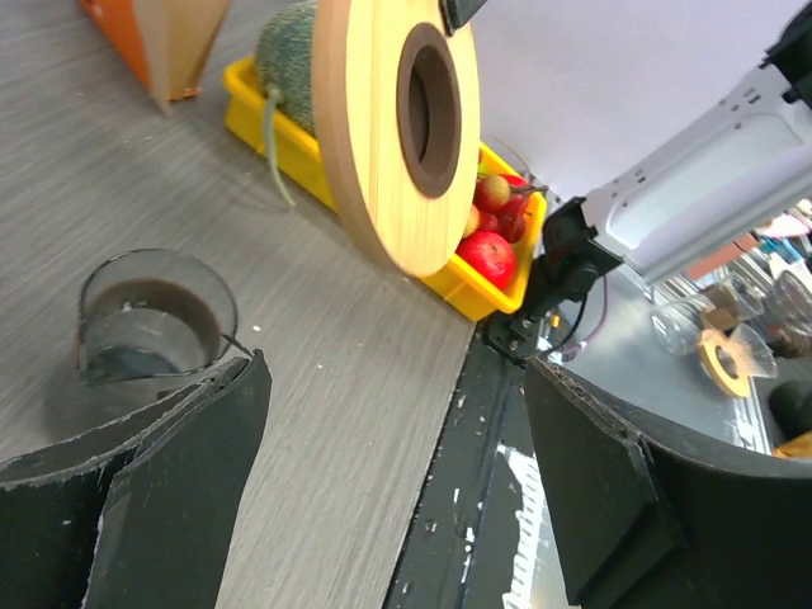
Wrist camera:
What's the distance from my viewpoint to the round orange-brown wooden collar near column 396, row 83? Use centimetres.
15.3 cm
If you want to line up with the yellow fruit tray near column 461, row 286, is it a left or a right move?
Right
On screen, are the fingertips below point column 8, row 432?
No
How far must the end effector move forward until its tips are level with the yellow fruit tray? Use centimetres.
26.9 cm
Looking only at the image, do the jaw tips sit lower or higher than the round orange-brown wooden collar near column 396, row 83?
Lower
